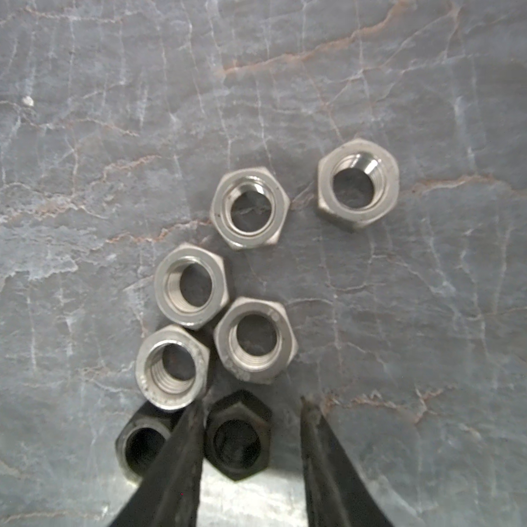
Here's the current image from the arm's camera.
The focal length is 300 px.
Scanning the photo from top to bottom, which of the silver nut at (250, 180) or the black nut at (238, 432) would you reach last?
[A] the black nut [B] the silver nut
[A]
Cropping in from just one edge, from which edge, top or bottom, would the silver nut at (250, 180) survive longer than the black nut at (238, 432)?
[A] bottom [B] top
[A]
